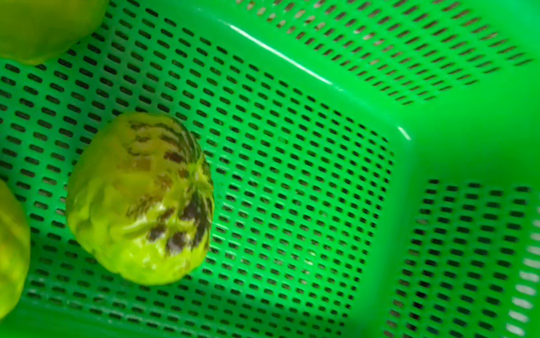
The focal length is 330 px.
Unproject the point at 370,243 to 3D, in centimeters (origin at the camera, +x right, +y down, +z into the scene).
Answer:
(7.0, 5.3, 27.1)

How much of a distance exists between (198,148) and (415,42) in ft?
0.44

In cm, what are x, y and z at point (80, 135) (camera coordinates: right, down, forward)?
(-10.3, -1.8, 16.5)

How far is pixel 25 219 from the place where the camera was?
0.13 m

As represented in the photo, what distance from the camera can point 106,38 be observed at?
173mm

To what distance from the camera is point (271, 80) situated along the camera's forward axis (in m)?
0.23

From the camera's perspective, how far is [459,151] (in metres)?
0.27

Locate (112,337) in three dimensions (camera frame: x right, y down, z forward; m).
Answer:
(-0.090, 0.091, 0.172)

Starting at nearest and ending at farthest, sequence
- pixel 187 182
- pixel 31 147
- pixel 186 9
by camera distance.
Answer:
pixel 187 182 < pixel 31 147 < pixel 186 9

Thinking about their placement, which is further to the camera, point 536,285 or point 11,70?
point 536,285

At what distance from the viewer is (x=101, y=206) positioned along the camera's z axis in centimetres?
11.8

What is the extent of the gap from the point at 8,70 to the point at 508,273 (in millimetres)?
296

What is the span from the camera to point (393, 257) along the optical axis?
0.27 metres

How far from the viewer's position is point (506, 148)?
0.806ft

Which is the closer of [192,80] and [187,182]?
[187,182]

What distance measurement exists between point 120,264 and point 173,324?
0.289ft

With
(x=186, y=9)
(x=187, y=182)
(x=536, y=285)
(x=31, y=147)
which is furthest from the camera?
(x=536, y=285)

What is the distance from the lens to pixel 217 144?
0.680 feet

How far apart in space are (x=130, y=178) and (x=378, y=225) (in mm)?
205

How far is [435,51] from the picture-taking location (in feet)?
0.71

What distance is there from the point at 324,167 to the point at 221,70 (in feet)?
0.31

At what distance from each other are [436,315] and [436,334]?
0.035ft

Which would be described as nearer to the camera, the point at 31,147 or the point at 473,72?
the point at 31,147
